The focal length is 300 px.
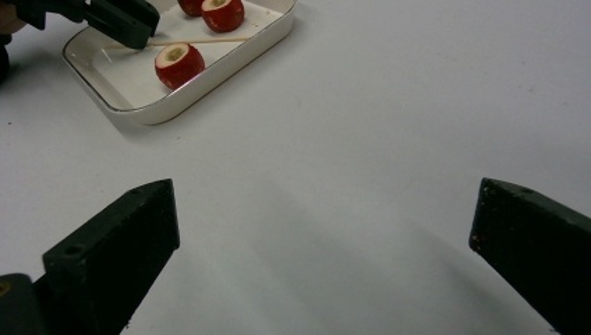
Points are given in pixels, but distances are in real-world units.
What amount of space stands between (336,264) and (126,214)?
0.08 m

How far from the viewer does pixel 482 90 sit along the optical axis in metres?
0.15

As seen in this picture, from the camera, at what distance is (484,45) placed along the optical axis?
0.17 meters

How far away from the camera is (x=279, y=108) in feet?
0.58

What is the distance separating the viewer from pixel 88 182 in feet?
0.56

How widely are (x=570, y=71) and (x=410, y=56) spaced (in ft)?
0.26

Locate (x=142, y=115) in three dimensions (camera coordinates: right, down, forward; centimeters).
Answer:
(-8.8, -3.0, 17.4)

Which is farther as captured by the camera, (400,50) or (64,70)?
(64,70)

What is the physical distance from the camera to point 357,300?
109mm

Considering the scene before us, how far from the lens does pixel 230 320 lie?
0.11 m

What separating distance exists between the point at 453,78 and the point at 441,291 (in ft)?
0.37

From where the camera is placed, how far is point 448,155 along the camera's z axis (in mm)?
137

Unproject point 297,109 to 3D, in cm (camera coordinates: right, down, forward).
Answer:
(0.1, -3.3, 17.3)

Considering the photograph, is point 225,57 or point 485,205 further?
point 225,57

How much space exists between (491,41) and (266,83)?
13.5 centimetres

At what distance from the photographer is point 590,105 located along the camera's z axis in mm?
138

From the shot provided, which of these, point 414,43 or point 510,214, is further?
point 414,43

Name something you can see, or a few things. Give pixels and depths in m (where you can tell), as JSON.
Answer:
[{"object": "tray", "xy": [230, 63], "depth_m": 0.191}, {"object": "skewer", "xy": [195, 42]}]
